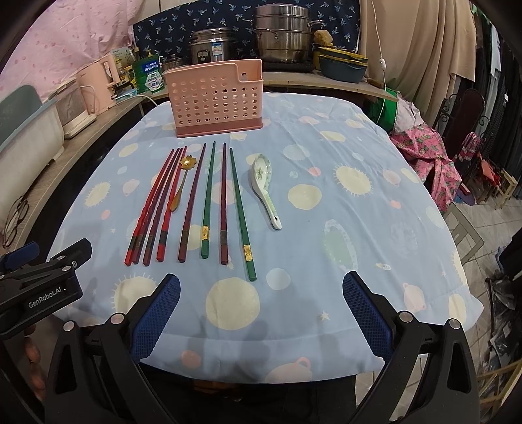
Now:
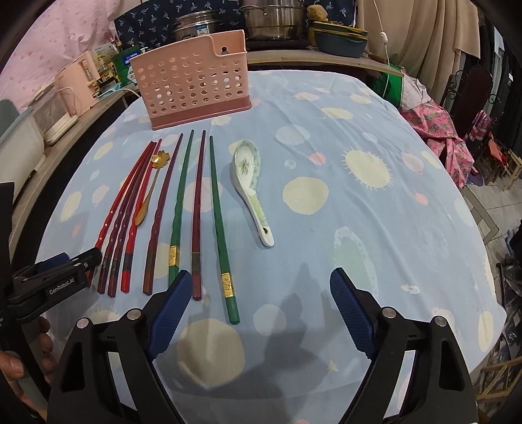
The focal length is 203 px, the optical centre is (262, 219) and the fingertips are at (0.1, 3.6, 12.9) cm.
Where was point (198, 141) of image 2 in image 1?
[220, 151]
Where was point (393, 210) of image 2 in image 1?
[371, 211]
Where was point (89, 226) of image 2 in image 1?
[121, 211]
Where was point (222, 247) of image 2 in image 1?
[243, 228]
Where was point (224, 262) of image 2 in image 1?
[245, 238]
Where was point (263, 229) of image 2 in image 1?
[274, 217]
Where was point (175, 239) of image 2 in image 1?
[206, 221]
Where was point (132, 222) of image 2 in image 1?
[167, 208]
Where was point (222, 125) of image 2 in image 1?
[239, 140]
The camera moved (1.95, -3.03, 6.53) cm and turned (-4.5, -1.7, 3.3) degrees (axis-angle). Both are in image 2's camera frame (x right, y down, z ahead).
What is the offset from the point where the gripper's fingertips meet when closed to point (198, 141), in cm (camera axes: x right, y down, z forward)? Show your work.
Same point in image 1: (220, 151)
Lens distortion: too large to triangulate
Estimated depth ≈ 26.2 cm
Right of the camera ≈ -9.1 cm
Down from the camera ≈ -11.0 cm
Offset = (right, down, depth) - fingertips = (-9.1, -11.0, 26.2) - (0.1, 3.6, 12.9) = (-9.2, -14.6, 13.3) cm
Between the fingers? no
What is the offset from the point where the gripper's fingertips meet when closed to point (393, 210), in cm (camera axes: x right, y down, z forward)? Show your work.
Same point in image 1: (371, 211)
Lens distortion: large, but it mostly cancels out here
Without the rotation = (371, 211) rotated by (4.5, 1.7, -3.3) degrees = (379, 188)
Parallax in y = 188 - 210 = -22 px
Pixels from centre = 188 - 219 = -31 px
Depth = (focal length × move down - pixels from centre × move ahead) / parallax = (203 × (-3.03) - (-31) × 6.53) / (-22) = (-615.09 - (-202.43)) / (-22) = -412.66 / (-22) = 18.8 cm
Right of the camera ≈ 14.4 cm
Down from the camera ≈ -1.0 cm
Offset = (right, down, depth) - fingertips = (14.4, -1.0, 18.8) - (0.1, 3.6, 12.9) = (14.3, -4.6, 5.9) cm
Between the fingers? no
